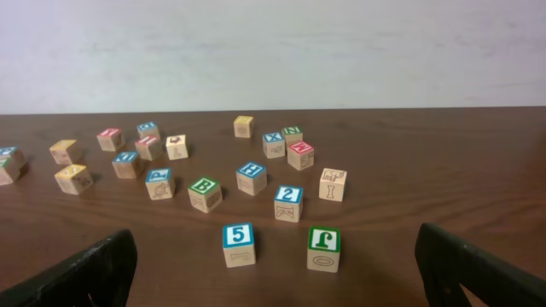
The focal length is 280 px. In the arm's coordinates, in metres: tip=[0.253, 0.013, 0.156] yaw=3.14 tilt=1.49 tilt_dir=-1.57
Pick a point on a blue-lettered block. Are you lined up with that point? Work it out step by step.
Blue-lettered block: at (159, 180)
Where the gripper would land, going straight down: below the picture
Error right in the picture ≈ -0.153 m
Error up in the picture ≈ 0.229 m
Picture right, in the arm's axes = (cos(yaw), sin(yaw)) = (cos(3.14), sin(3.14)) = (-1.000, 0.002)
Picture up, in the arm's axes = (-sin(yaw), cos(yaw)) = (-0.002, -1.000)
Move = error right · picture right + error up · picture up = -0.153 · (-1.000, 0.002) + 0.229 · (-0.002, -1.000) = (0.153, -0.229) m
Target = tip + move = (0.253, 0.013) + (0.153, -0.229) = (0.406, -0.216) m
Length of the move = √(0.153² + (-0.229)²) = 0.275 m
Lined up (within 0.02 m)? 0.275 ≥ 0.02, so no
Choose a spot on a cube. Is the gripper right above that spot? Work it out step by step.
Cube: at (288, 196)
Where the gripper would land, going straight down: below the picture
Error right in the picture ≈ 0.013 m
Error up in the picture ≈ 0.189 m
Picture right, in the arm's axes = (cos(yaw), sin(yaw)) = (cos(3.14), sin(3.14)) = (-1.000, 0.002)
Picture up, in the arm's axes = (-sin(yaw), cos(yaw)) = (-0.002, -1.000)
Move = error right · picture right + error up · picture up = 0.013 · (-1.000, 0.002) + 0.189 · (-0.002, -1.000) = (-0.013, -0.189) m
Target = tip + move = (0.253, 0.013) + (-0.013, -0.189) = (0.240, -0.176) m
Length of the move = √((-0.013)² + (-0.189)²) = 0.189 m
Lined up (within 0.02 m)? 0.189 ≥ 0.02, so no
